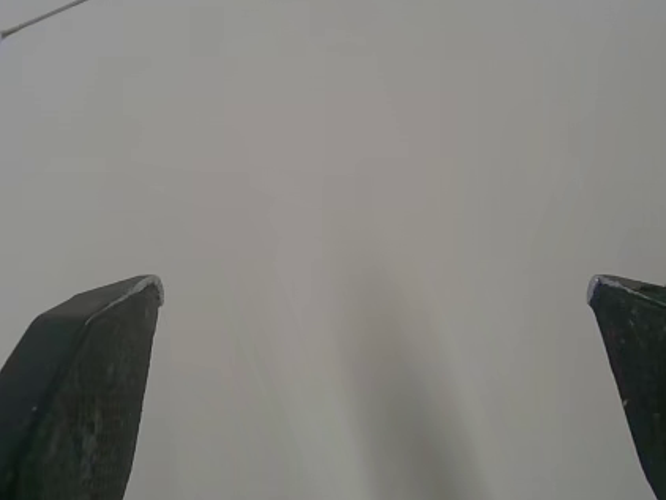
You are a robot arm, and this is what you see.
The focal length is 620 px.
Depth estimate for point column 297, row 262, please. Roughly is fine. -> 21 centimeters
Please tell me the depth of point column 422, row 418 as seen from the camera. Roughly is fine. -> 18 centimeters
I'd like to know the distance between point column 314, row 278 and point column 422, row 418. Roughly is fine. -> 6 centimeters
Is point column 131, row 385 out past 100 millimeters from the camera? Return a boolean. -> False
